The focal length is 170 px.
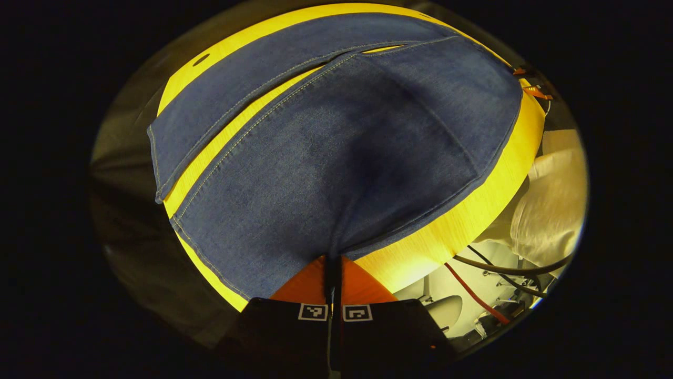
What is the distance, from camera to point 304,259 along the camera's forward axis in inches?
5.05

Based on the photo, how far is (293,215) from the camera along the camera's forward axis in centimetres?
12.8

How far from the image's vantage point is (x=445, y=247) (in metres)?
0.123

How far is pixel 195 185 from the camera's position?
138 millimetres

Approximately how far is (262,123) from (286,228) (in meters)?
0.107

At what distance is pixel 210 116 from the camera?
0.448ft

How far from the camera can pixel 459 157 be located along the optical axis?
0.115m

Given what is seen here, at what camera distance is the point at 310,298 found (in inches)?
3.02

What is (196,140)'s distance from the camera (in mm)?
137

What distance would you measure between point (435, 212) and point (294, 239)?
0.117 m

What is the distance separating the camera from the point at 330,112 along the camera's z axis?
0.125 m

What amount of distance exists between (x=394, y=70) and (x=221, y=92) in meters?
0.202

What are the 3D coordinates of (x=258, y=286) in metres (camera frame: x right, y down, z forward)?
(-0.076, 0.104, 0.129)

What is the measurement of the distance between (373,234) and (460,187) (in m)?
0.090

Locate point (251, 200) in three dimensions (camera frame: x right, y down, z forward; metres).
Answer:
(-0.072, 0.007, 0.131)

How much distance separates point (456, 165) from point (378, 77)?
0.377ft

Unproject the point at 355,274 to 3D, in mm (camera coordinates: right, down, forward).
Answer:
(13, 63, 103)

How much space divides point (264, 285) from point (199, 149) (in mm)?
180
